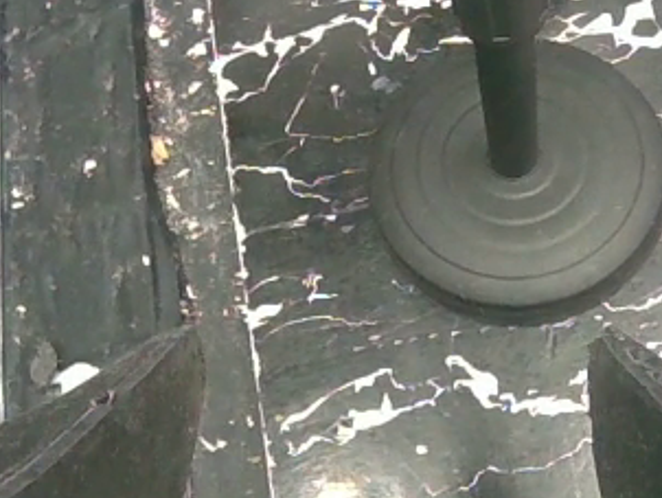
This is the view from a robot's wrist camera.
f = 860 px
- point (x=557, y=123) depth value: 308 mm
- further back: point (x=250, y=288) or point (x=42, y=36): Point (x=42, y=36)
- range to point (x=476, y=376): 294 mm
